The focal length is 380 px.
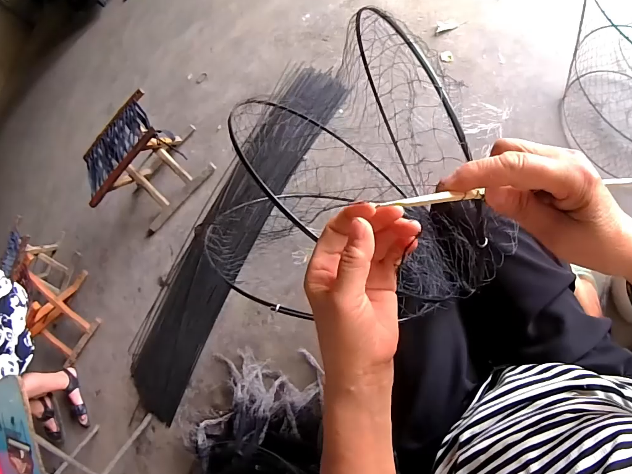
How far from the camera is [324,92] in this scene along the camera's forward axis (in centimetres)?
110.0

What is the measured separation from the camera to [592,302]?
0.562 metres

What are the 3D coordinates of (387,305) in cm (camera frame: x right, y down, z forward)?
(5.7, 5.4, 29.6)

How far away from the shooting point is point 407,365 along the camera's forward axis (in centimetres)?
45.3

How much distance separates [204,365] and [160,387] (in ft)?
0.580

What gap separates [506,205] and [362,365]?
15.0cm

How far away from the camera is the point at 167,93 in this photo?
1.438 meters

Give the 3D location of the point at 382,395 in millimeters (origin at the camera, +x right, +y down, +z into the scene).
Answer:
(52, 127, 285)

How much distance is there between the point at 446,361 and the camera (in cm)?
42.7

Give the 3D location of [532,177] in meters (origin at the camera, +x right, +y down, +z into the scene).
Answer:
(0.117, -0.035, 0.183)

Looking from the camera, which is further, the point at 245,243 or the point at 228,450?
the point at 245,243

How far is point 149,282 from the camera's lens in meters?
1.152

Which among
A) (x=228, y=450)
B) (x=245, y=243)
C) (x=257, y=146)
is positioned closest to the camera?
(x=228, y=450)

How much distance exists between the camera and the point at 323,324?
27.3 centimetres

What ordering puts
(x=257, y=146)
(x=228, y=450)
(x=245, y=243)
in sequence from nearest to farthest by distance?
(x=228, y=450)
(x=245, y=243)
(x=257, y=146)

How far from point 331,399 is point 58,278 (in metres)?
1.575

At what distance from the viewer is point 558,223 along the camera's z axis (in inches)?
7.61

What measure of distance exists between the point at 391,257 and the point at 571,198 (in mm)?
155

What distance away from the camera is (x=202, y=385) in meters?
0.970

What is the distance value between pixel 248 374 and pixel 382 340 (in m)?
0.692

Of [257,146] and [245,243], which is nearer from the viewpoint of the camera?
[245,243]

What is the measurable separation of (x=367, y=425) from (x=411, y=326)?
0.649ft
